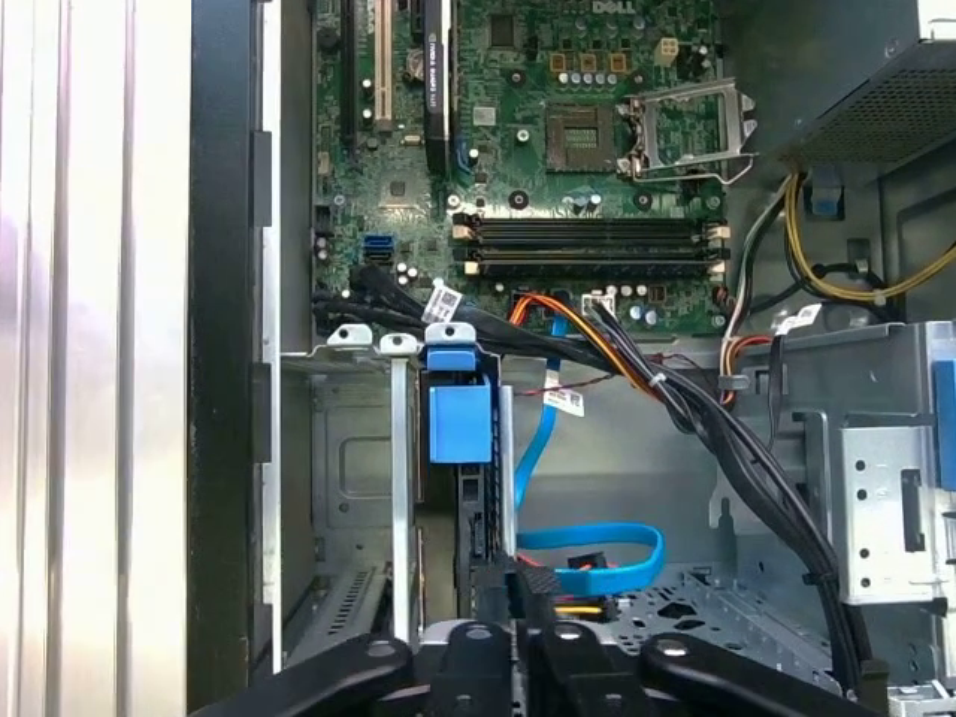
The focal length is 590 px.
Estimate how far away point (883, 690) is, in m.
0.195
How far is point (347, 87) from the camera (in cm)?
34.4
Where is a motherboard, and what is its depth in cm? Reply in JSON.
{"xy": [513, 148], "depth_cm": 35.2}
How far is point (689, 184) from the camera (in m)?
0.348
